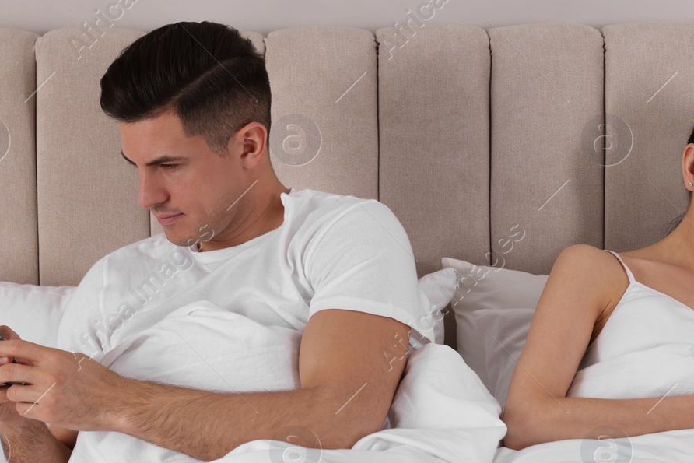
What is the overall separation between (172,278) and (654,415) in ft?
2.54

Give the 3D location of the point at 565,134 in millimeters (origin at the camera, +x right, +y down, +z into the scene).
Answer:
(417, -187, 1594)

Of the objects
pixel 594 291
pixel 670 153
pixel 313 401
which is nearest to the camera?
pixel 313 401

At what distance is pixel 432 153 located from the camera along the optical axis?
1.62 m

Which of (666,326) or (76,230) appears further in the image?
(76,230)

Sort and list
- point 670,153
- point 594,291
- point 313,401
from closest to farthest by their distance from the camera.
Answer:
point 313,401 < point 594,291 < point 670,153

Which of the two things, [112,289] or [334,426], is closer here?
[334,426]

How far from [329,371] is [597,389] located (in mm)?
434

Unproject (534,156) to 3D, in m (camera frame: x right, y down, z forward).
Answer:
(0.36, -0.14, 1.60)

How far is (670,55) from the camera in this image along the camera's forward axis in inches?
62.5

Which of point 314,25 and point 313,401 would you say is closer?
point 313,401

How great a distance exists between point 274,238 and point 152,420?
0.35m

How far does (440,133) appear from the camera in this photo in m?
1.62

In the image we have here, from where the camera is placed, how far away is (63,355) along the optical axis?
112cm

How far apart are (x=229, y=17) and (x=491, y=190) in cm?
66

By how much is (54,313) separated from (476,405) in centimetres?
79

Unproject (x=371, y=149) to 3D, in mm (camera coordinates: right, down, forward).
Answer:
(50, -157, 1643)

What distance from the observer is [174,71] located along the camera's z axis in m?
1.34

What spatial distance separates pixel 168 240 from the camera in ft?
4.63

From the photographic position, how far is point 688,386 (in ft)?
4.04

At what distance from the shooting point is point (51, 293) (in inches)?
62.0

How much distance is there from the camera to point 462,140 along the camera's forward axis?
1611 mm

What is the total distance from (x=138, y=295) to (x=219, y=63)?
0.39 metres
